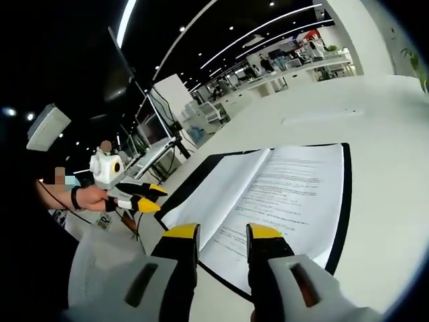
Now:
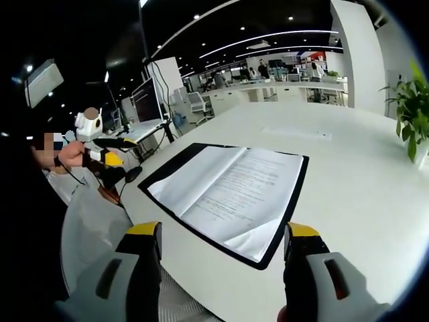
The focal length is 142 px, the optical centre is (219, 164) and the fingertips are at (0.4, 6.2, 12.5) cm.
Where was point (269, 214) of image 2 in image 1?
[317, 242]
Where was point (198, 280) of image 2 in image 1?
out of view
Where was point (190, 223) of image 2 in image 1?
[210, 266]
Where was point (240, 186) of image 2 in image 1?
[269, 206]
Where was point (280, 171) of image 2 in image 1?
[319, 172]
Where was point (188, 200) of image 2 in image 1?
[205, 232]
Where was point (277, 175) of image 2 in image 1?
[316, 179]
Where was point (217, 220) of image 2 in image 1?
[242, 261]
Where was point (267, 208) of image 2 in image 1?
[312, 232]
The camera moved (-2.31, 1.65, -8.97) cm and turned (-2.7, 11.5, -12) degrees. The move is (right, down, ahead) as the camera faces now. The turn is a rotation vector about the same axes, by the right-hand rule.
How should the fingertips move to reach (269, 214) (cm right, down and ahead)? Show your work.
In image 1: (317, 242)
Lens distortion: too large to triangulate
Depth ~ 23.1 cm
Right of the camera ~ 8.8 cm
Down from the camera ~ 9.0 cm
From the fingertips = (right, down, depth) - fingertips = (8.8, 9.0, 23.1) - (0.4, 6.2, 12.5) = (8.4, 2.8, 10.6) cm
Between the fingers? no
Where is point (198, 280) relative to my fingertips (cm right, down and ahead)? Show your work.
In image 1: out of view, so can't triangulate
Depth ~ 16.7 cm
Right of the camera ~ -3.4 cm
Down from the camera ~ 18.4 cm
From the fingertips = (right, down, depth) - fingertips = (-3.4, 18.4, 16.7) - (0.4, 6.2, 12.5) = (-3.8, 12.2, 4.2) cm
Between the fingers? no
